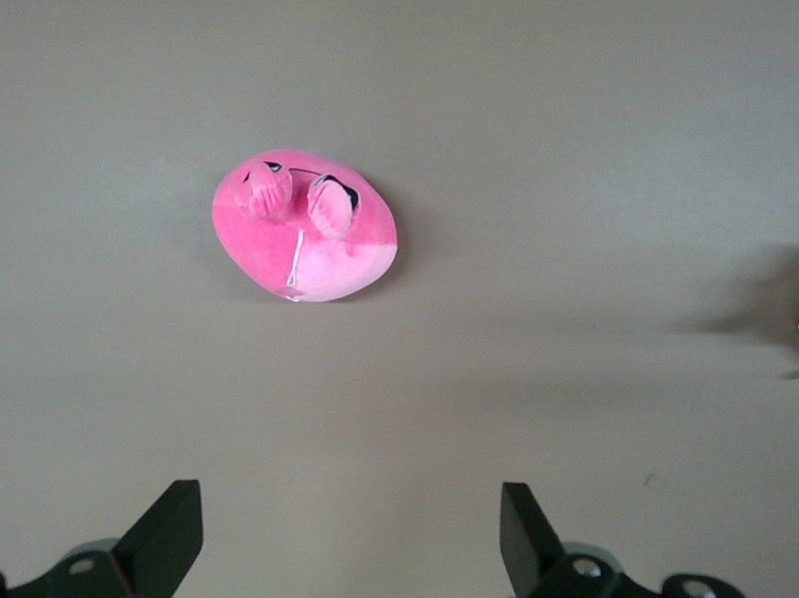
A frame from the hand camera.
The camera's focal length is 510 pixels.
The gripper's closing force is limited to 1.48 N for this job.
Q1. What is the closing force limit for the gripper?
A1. The gripper's closing force is limited to 1.48 N.

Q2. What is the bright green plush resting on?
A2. The plush is pink, on a plain grayish surface

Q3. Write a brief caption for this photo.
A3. Plush item below an open gripper

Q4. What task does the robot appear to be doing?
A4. Probably reaching to pick up the soft toy

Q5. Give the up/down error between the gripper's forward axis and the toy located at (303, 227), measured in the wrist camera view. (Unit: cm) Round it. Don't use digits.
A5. twelve centimetres up

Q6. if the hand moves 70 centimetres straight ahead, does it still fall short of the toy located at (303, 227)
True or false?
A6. false

